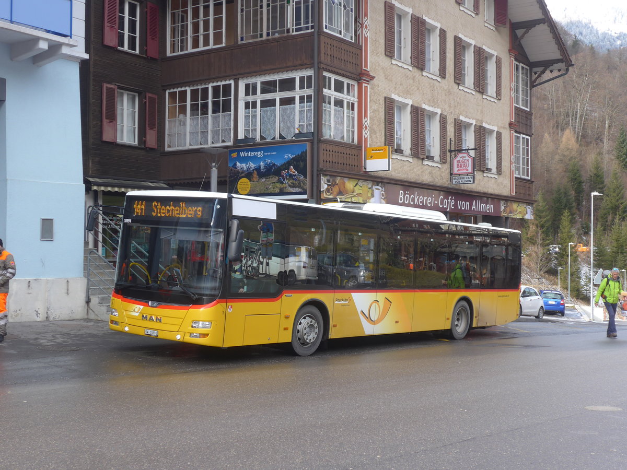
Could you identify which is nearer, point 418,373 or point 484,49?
point 418,373

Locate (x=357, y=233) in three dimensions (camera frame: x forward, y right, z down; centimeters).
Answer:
(1358, 82, -3)

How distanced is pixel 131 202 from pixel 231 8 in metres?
12.2

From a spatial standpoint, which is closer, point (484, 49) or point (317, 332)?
point (317, 332)

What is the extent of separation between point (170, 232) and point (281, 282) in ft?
6.64

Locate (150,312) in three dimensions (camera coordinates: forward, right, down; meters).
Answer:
(11.10, -2.51, 1.19)

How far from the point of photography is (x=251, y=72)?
21.3 meters

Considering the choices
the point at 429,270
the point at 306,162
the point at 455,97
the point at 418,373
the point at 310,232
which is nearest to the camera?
the point at 418,373

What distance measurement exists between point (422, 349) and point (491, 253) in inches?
174

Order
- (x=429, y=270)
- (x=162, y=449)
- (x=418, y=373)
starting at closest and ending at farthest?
(x=162, y=449)
(x=418, y=373)
(x=429, y=270)

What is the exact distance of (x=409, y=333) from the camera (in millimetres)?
18375

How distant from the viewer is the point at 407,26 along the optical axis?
80.7ft

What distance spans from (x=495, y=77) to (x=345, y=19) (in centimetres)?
1034

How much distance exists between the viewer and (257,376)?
32.3ft

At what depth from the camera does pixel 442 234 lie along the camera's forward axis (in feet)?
52.7

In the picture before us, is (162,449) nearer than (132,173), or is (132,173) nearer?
(162,449)

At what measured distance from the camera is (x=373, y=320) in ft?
46.0

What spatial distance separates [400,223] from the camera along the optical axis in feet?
48.5

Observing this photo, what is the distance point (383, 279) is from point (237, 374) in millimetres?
5022

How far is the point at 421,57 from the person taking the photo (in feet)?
82.3

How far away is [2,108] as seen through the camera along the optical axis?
587 inches

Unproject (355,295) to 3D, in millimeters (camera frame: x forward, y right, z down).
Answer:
(13508, 778, 1141)

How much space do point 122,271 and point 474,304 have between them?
9142 millimetres
